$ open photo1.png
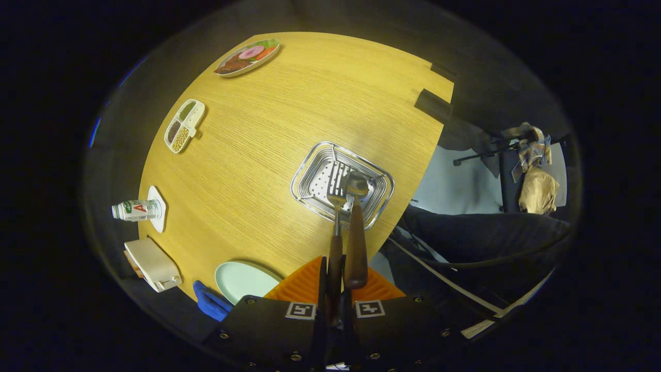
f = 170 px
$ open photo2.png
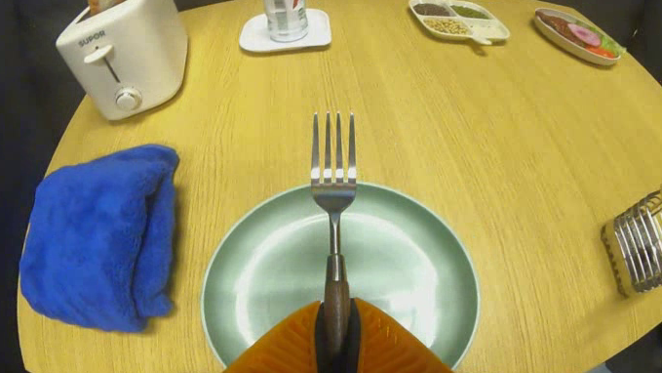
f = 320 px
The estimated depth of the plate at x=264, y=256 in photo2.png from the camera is 9.0 inches.
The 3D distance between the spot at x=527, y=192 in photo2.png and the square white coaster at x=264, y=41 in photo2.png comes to 16.0 inches.
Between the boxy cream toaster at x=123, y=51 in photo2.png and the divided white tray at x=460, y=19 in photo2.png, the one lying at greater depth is the divided white tray.
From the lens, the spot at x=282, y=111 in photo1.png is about 11.2 inches away.
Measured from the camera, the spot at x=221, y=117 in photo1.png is 11.6 inches away.
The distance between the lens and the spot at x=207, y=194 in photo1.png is 11.3 inches.
